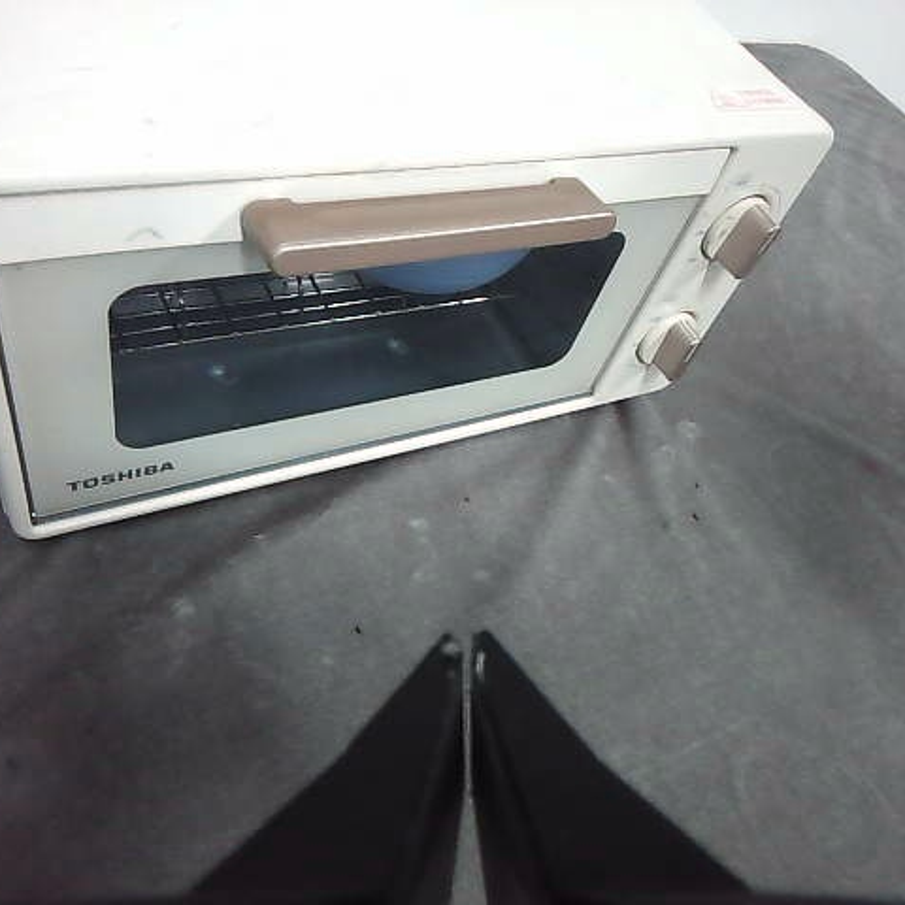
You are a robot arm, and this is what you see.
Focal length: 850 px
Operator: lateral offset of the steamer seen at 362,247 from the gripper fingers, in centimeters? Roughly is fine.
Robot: 3 centimeters left
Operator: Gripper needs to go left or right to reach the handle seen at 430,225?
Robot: left
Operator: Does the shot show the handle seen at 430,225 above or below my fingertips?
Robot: above
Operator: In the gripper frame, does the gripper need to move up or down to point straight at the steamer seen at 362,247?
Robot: up
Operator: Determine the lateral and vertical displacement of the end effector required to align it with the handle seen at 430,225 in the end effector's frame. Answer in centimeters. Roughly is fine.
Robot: 1 centimeter left and 4 centimeters up
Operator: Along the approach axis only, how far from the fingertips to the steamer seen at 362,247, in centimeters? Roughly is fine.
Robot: 17 centimeters
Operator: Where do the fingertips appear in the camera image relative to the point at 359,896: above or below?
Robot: above
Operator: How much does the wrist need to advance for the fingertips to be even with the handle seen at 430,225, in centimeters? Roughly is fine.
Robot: 19 centimeters
